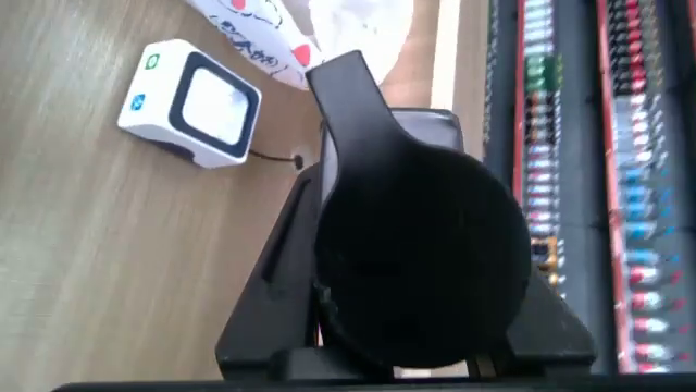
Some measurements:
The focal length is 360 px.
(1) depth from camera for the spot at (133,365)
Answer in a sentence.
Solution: It's 34 centimetres away.
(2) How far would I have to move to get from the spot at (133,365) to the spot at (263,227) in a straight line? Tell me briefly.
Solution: About 22 centimetres, straight-line.
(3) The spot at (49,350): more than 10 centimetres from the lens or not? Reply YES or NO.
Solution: YES.
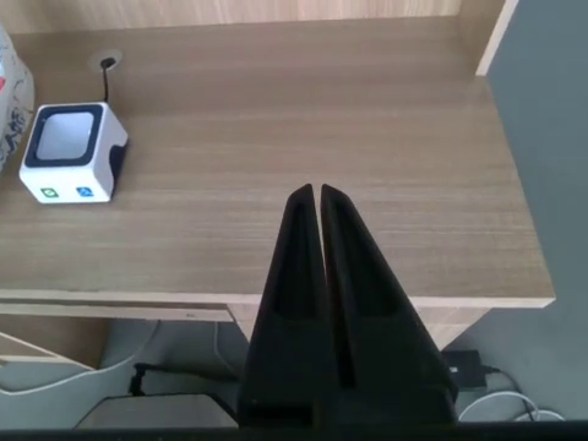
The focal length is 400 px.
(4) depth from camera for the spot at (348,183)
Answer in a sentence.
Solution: It's 47 centimetres away.
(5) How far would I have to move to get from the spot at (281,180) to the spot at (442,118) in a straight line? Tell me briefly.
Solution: About 23 centimetres, straight-line.
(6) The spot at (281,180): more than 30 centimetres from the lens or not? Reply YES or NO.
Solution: YES.
